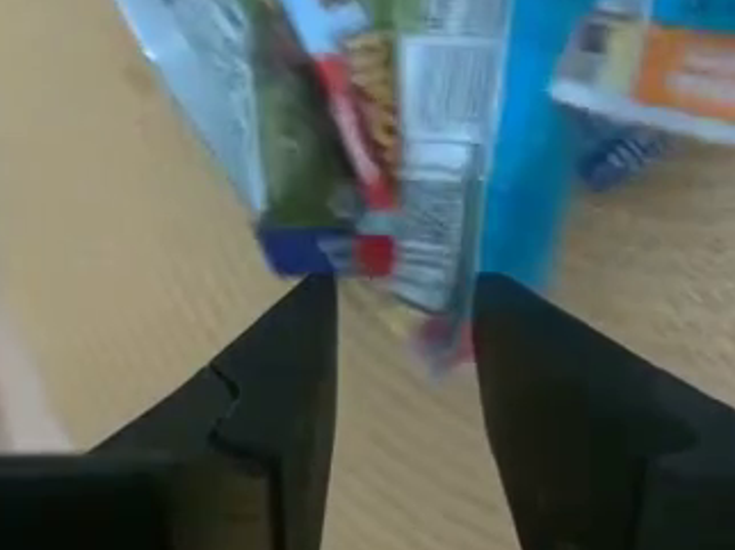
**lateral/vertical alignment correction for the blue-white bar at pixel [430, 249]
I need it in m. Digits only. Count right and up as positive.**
[+0.004, +0.004]

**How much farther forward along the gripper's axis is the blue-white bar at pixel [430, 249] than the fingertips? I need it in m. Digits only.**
0.010

